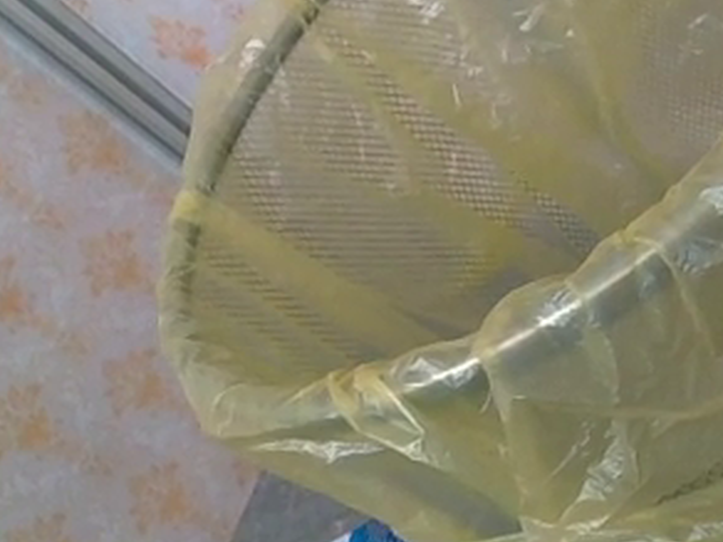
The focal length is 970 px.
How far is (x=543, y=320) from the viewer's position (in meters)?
0.158

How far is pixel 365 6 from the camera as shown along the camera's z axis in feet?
1.191

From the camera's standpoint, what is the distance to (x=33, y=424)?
0.742 meters

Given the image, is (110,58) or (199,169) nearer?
(199,169)

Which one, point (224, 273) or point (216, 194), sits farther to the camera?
point (216, 194)

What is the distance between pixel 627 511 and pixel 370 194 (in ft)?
0.657

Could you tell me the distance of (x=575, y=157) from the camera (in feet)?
1.311

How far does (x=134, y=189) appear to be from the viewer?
0.822m

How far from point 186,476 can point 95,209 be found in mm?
223

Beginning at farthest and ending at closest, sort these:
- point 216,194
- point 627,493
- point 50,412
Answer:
point 50,412 → point 216,194 → point 627,493

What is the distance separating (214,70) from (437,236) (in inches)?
3.91

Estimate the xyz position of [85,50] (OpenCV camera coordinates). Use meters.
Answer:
(-0.204, -0.166, 0.789)

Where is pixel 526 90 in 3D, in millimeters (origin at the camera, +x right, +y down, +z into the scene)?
(66, -72, 383)

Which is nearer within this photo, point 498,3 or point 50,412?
point 498,3

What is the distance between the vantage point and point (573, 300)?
155 mm

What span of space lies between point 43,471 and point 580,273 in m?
0.655

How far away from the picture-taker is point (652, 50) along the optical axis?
1.253ft

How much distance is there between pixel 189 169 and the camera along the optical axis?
334mm

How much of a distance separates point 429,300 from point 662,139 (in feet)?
0.448

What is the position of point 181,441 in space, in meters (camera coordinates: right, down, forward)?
(-0.141, 0.139, 0.811)

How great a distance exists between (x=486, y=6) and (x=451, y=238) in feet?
0.293

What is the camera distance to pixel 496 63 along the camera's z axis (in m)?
0.377

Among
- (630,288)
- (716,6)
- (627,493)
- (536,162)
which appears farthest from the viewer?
(536,162)
